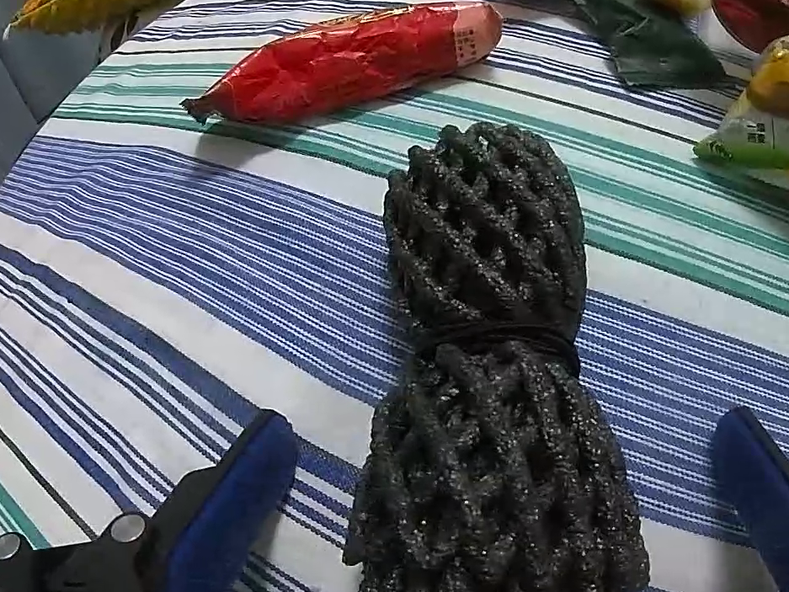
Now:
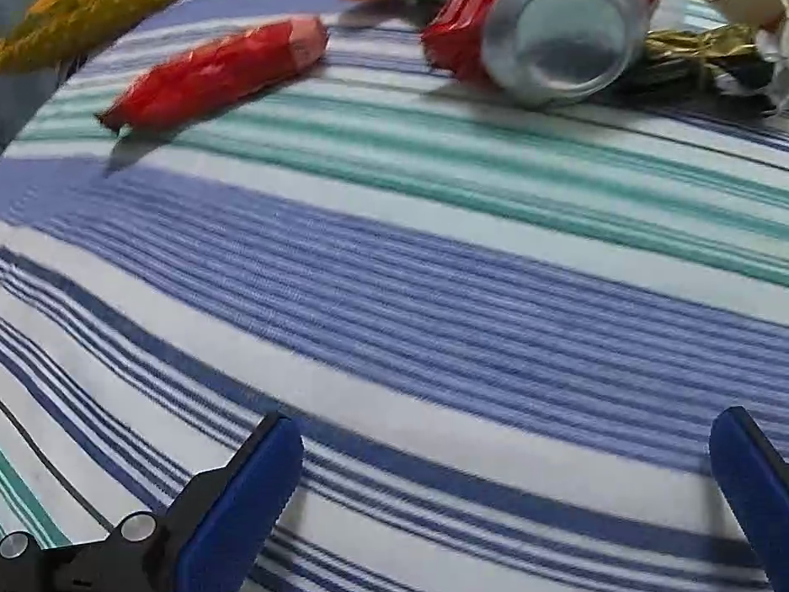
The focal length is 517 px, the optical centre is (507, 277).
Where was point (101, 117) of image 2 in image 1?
[192, 102]
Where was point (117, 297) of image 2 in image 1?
[246, 379]
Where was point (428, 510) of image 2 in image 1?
out of view
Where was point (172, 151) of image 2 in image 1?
[285, 157]
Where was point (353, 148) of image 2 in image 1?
hidden
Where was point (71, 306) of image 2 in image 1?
[168, 380]
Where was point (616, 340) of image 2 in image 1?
out of view
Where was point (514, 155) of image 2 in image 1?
[755, 223]
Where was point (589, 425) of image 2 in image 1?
out of view
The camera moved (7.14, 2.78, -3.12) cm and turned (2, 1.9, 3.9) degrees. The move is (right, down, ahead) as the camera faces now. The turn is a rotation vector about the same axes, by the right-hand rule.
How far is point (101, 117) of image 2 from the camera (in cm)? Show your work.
Match in image 1: (192, 102)
Lens distortion: too large to triangulate
Depth ≈ 18.0 cm
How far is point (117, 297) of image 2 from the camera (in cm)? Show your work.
Match in image 1: (246, 379)
Lens distortion: too large to triangulate
Depth ≈ 14.7 cm
